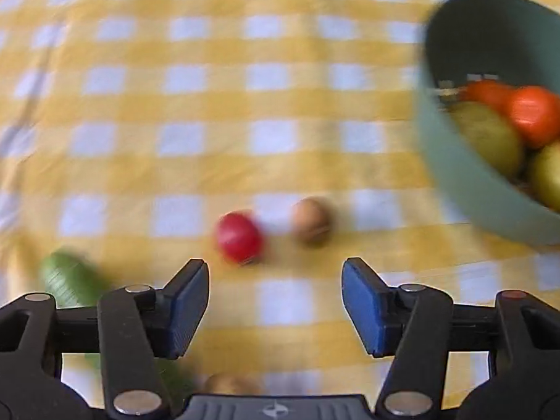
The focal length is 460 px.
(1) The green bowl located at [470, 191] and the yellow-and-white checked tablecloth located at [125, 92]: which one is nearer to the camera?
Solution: the green bowl
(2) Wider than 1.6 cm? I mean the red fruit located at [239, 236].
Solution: yes
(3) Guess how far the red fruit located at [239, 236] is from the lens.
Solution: 0.259 m
